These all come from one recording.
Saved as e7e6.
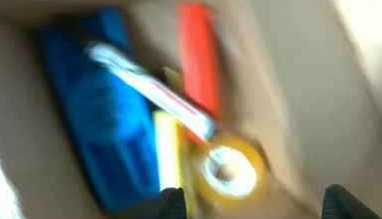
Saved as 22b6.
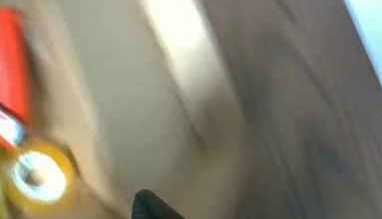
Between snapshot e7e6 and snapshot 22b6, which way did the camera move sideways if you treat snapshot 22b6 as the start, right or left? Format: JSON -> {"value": "left"}
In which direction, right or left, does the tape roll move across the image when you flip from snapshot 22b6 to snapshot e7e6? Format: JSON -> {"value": "right"}
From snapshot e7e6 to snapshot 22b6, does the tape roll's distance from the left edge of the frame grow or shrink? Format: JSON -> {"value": "shrink"}
